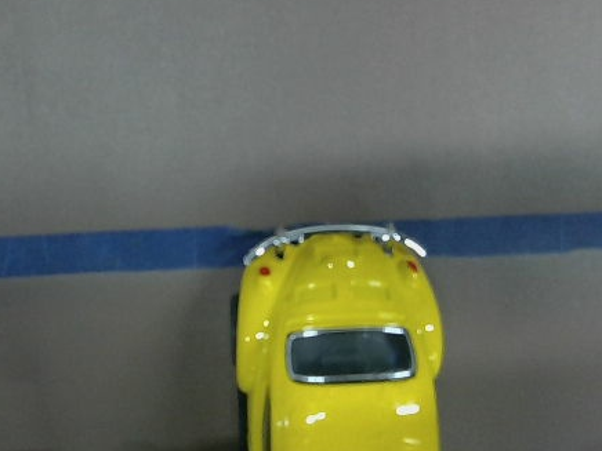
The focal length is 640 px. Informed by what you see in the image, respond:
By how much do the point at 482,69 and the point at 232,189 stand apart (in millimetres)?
66

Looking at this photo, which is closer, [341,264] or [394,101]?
[341,264]

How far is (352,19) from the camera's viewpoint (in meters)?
0.154

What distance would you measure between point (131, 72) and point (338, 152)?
0.172 feet

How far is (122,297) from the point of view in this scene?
15.7 centimetres

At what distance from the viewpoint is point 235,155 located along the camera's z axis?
15.5cm

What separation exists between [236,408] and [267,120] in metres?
0.074

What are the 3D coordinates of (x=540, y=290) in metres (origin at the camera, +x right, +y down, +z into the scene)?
(0.062, 0.017, 0.170)

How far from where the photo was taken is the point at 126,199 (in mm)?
154

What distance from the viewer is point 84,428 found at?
161 mm

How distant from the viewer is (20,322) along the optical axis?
0.155m

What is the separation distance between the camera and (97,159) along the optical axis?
5.97 inches

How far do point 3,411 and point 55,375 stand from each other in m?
0.017

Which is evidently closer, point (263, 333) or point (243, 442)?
point (263, 333)

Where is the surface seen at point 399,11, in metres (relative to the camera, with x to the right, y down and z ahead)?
(0.023, -0.050, 0.155)

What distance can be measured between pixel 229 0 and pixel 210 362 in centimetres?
8.8

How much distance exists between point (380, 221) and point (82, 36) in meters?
0.083

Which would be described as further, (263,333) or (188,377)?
(188,377)

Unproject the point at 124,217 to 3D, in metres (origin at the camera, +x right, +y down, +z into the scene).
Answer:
(-0.043, -0.002, 0.154)

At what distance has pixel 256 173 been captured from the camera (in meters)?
0.157

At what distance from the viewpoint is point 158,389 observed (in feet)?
0.530
